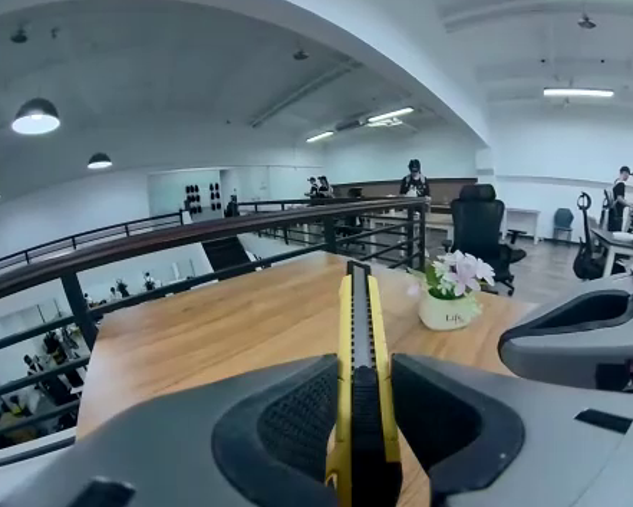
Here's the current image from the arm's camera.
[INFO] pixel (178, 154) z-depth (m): 4.61
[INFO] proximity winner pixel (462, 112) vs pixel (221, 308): pixel (221, 308)
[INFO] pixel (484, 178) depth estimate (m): 3.94
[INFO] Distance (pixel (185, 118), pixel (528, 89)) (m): 7.45
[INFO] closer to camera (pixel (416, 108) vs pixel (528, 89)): pixel (528, 89)
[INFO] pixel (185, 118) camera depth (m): 4.41
